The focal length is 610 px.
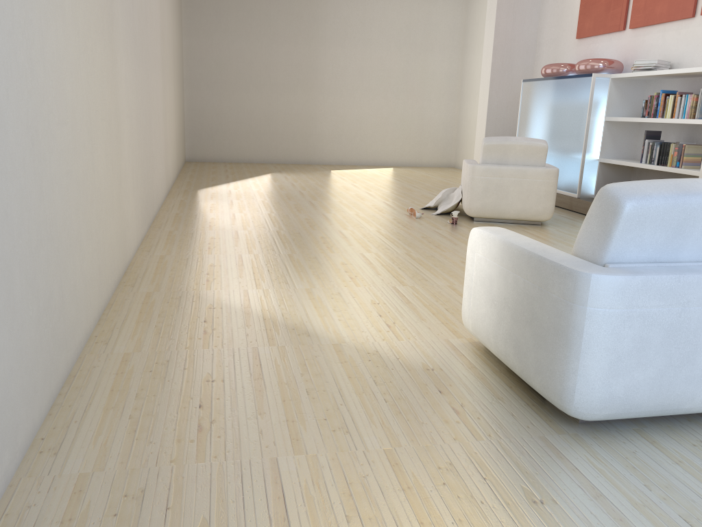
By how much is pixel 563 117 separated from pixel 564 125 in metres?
0.10

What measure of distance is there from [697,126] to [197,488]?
6.32 meters

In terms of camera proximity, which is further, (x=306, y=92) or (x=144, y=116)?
(x=306, y=92)

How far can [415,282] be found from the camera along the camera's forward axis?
3.86m

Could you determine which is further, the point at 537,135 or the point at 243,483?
the point at 537,135

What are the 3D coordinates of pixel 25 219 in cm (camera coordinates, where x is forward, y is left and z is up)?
(185, 99, 13)

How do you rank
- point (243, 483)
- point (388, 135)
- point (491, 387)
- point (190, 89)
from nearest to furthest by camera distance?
1. point (243, 483)
2. point (491, 387)
3. point (190, 89)
4. point (388, 135)

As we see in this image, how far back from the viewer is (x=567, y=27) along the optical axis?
8.46 metres

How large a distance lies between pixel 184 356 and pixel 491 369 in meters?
1.30

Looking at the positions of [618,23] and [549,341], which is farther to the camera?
[618,23]

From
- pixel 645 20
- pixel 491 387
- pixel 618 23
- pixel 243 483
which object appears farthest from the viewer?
pixel 618 23

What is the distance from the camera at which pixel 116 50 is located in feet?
11.8

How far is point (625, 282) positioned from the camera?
6.26ft

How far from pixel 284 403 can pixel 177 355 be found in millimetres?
632

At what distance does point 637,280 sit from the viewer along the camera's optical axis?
1913 mm

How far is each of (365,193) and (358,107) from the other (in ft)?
14.8

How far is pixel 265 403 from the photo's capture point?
2192mm

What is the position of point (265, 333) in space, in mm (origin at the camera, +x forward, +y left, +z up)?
(2873, 403, -332)

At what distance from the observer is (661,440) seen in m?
2.05

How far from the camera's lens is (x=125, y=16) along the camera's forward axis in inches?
156

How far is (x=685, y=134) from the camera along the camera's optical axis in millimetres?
6347

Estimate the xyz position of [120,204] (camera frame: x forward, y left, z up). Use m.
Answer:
(3.66, 1.39, 0.35)

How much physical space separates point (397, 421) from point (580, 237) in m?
0.91
